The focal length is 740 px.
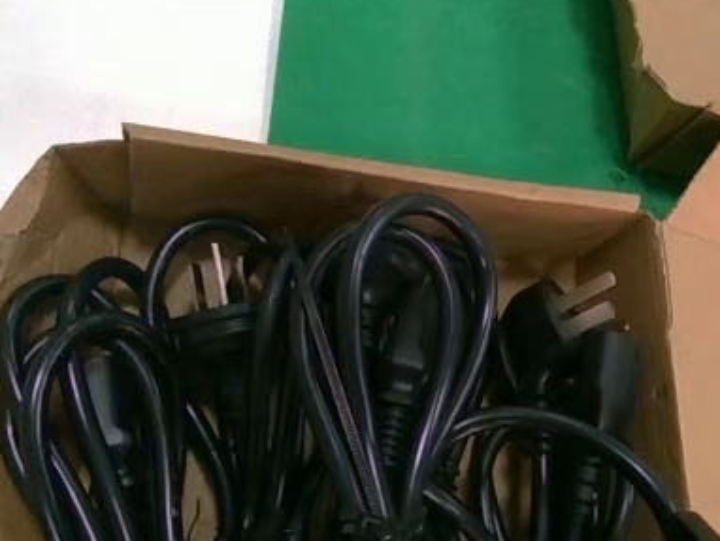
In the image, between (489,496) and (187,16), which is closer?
(489,496)

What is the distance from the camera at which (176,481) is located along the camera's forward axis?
0.703 ft

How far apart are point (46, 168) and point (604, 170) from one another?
0.756ft

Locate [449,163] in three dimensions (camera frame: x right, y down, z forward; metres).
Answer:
(0.038, -0.046, 0.311)

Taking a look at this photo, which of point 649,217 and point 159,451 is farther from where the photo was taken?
point 649,217

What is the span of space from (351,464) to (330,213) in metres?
0.10

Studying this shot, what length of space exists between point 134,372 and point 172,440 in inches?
0.89

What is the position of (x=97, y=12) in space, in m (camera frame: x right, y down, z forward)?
(-0.104, -0.103, 0.299)

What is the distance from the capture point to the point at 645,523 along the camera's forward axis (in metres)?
0.23

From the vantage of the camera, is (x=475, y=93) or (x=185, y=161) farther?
(x=475, y=93)

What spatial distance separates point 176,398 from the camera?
22.7 cm

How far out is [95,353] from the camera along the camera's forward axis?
0.727 ft

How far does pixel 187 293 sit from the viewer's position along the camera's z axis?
25.8 centimetres

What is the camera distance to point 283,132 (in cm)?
29.7

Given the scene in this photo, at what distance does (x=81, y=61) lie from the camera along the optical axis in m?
0.29

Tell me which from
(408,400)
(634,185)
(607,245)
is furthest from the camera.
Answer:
(634,185)

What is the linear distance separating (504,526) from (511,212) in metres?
0.11

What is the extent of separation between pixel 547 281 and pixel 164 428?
138 millimetres

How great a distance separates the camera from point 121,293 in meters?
0.26

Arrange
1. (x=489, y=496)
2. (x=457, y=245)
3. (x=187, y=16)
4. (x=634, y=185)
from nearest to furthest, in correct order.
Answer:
(x=457, y=245)
(x=489, y=496)
(x=187, y=16)
(x=634, y=185)

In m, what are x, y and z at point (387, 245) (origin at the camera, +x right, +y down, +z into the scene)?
(0.008, -0.007, 0.217)

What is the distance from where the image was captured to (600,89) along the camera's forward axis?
13.67 inches

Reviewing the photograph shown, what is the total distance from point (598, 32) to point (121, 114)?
0.757 feet
